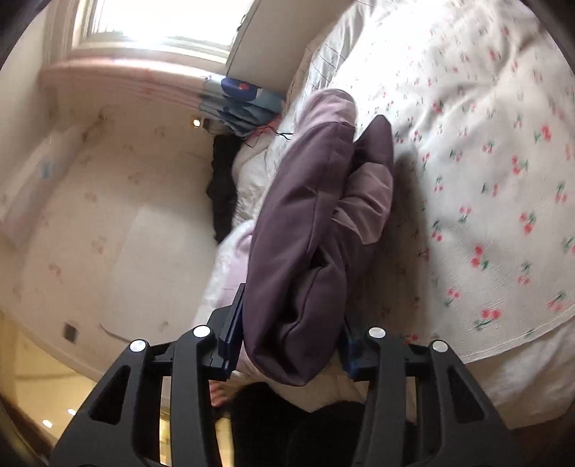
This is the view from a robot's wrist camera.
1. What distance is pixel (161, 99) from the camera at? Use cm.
106.9 cm
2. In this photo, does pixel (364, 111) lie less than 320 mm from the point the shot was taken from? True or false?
false
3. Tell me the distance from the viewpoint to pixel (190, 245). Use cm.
121.7 cm
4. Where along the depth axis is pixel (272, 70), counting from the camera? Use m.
0.939 m
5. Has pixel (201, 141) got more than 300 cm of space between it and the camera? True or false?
false
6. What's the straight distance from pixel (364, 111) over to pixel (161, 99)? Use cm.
132.7 cm
